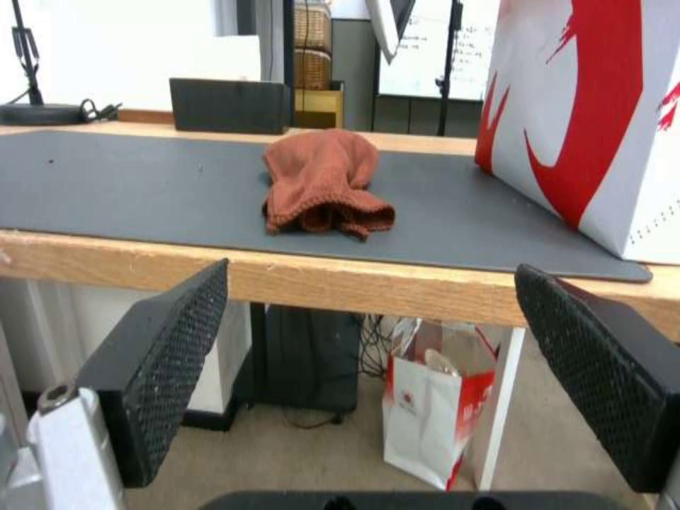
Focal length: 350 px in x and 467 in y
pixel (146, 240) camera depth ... 23.4 centimeters
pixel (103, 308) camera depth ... 105.8 centimeters
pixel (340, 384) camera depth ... 119.8 centimeters
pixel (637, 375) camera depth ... 7.1 centimeters
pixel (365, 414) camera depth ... 121.6 centimeters
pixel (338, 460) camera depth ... 109.0 centimeters
